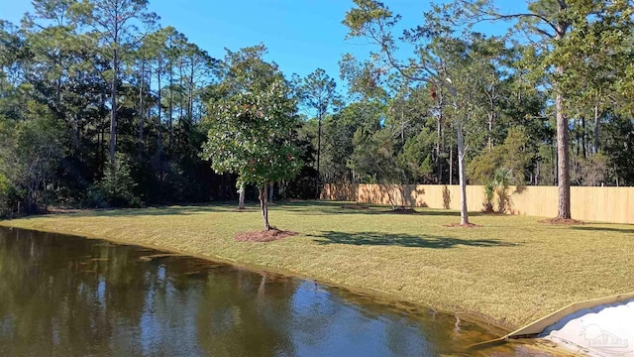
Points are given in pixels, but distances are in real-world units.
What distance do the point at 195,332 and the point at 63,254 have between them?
9.01m

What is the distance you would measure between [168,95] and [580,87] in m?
38.5

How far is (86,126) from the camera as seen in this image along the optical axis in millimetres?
36906

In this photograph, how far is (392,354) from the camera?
19.6 feet

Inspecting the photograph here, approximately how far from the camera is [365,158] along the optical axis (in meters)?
33.4

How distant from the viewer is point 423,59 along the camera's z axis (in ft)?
61.4

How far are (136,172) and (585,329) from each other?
108 ft

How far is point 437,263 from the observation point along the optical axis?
10.5 m

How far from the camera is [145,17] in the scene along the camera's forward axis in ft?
116

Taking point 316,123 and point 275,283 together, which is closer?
point 275,283

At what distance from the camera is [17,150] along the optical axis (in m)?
25.0

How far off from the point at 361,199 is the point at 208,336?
38.1 meters

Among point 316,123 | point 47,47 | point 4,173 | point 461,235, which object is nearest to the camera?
point 461,235

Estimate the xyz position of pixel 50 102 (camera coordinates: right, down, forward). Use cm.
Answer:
(-1943, -552, 3397)

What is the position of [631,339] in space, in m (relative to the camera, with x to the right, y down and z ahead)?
(3.80, 1.95, 5.64)

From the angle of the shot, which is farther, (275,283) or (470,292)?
(275,283)

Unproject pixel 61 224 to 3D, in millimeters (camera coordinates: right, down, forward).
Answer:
(-11528, 2082, 21094)

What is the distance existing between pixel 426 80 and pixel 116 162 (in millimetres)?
22590

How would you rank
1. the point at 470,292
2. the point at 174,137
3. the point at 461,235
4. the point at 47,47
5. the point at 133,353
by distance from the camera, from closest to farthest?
the point at 133,353 → the point at 470,292 → the point at 461,235 → the point at 47,47 → the point at 174,137

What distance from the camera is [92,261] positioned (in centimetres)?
1266

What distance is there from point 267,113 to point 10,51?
30.0 meters

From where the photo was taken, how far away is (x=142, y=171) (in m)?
35.2

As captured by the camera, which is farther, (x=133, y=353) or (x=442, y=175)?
(x=442, y=175)
